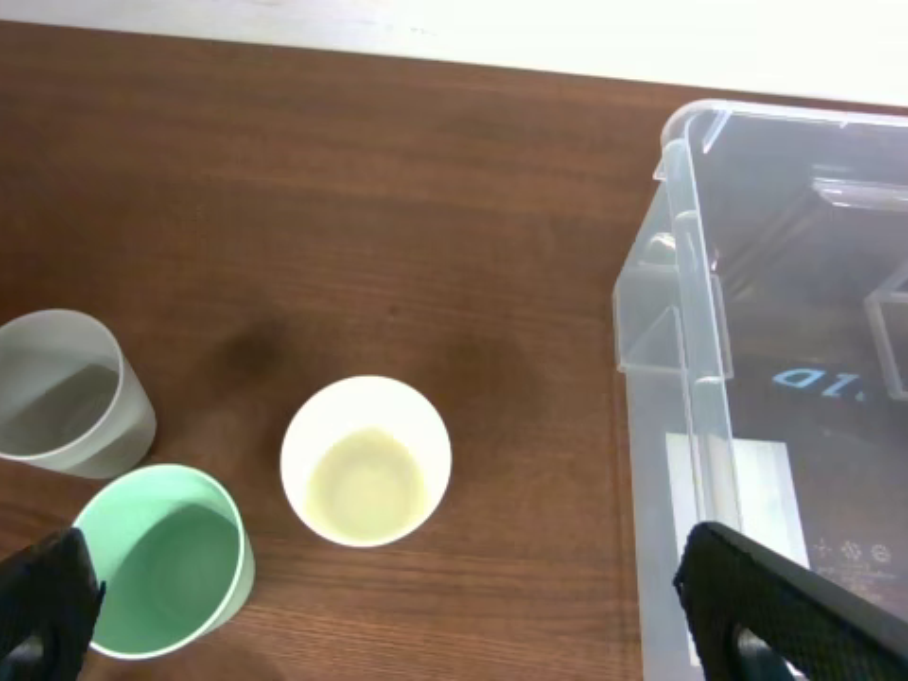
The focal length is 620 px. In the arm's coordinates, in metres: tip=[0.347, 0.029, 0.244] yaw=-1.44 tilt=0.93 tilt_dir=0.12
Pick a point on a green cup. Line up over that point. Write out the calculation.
Green cup: at (167, 564)
Where the gripper would land: (386, 628)
Error right in the image ≈ -0.118 m
Error up in the image ≈ 0.031 m
Image right, in the arm's axes = (cos(yaw), sin(yaw)) = (cos(-1.44), sin(-1.44)) = (0.130, -0.991)
Image up, in the arm's axes = (-sin(yaw), cos(yaw)) = (0.991, 0.130)
Move = error right × image right + error up × image up = -0.118 × (0.130, -0.991) + 0.031 × (0.991, 0.130) = (0.015, 0.121) m
Goal = tip + move = (0.347, 0.029) + (0.015, 0.121) = (0.362, 0.150) m
Length of the move = √(0.015² + 0.121²) = 0.122 m
Lined up before moving (within 0.02 m)? 0.122 ≥ 0.02, so no
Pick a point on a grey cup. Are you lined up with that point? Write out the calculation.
Grey cup: at (44, 394)
Where the gripper would land: (386, 628)
Error right in the image ≈ -0.194 m
Error up in the image ≈ 0.117 m
Image right, in the arm's axes = (cos(yaw), sin(yaw)) = (cos(-1.44), sin(-1.44)) = (0.130, -0.991)
Image up, in the arm's axes = (-sin(yaw), cos(yaw)) = (0.991, 0.130)
Move = error right × image right + error up × image up = -0.194 × (0.130, -0.991) + 0.117 × (0.991, 0.130) = (0.091, 0.207) m
Goal = tip + move = (0.347, 0.029) + (0.091, 0.207) = (0.438, 0.236) m
Length of the move = √(0.091² + 0.207²) = 0.226 m
Lined up (within 0.02 m)? 0.226 ≥ 0.02, so no
